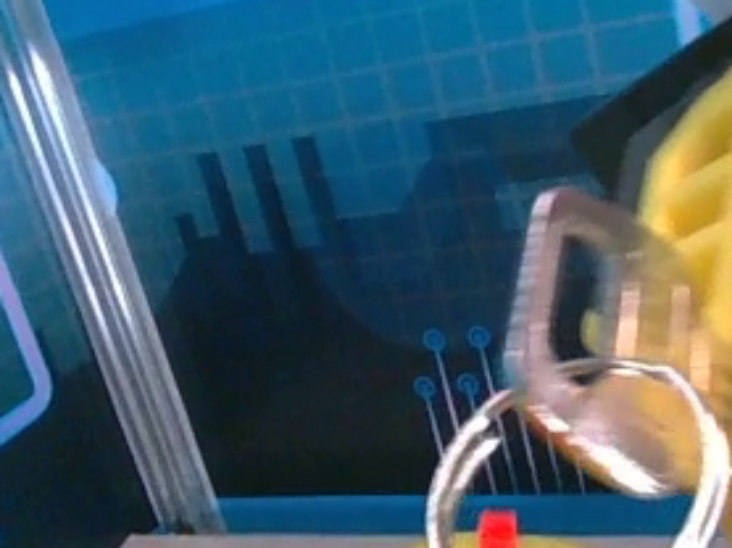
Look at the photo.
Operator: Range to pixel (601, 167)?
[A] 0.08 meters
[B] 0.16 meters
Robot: B
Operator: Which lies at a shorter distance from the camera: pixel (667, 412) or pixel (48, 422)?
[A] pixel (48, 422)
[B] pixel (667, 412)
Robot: B
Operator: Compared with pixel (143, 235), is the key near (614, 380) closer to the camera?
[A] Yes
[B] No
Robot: A
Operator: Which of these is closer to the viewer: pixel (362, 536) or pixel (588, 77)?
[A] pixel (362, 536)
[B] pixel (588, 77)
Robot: B
